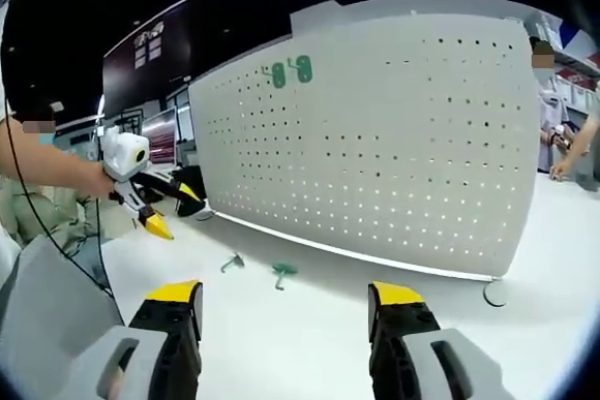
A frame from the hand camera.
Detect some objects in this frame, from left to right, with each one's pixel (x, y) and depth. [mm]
green hook: [281, 270], 342 mm
white pegboard: [407, 140], 247 mm

